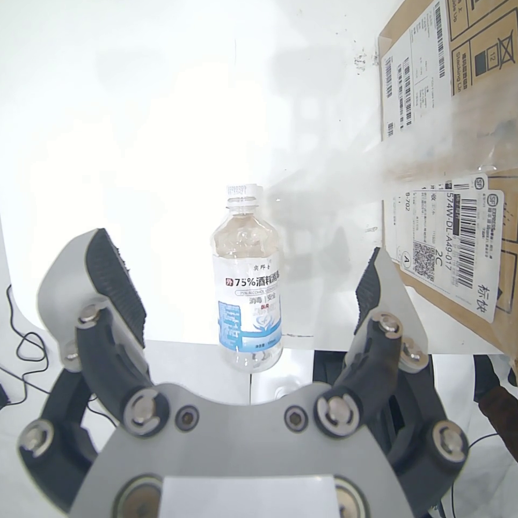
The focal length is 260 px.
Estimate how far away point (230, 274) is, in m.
0.230
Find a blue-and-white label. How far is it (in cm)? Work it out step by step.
Position in the image: (247, 293)
Edges: (218, 305), (279, 301)
Size in pixels = sqrt((279 - 218)**2 + (305 - 301)**2) = 61 px
True size ~ 5.8 cm
Distance from the camera = focal length * true size / size in pixels = 260 * 5.8 / 61 = 24.7 cm
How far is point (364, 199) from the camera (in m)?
0.268
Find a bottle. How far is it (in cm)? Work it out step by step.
Position in the image: (245, 243)
Edges: (243, 185), (250, 372)
Size in pixels = sqrt((250 - 243)**2 + (372 - 185)**2) = 187 px
True size ~ 17.6 cm
Distance from the camera = focal length * true size / size in pixels = 260 * 17.6 / 187 = 24.5 cm
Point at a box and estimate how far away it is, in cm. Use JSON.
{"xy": [493, 68], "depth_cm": 11.1}
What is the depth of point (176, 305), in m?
0.304
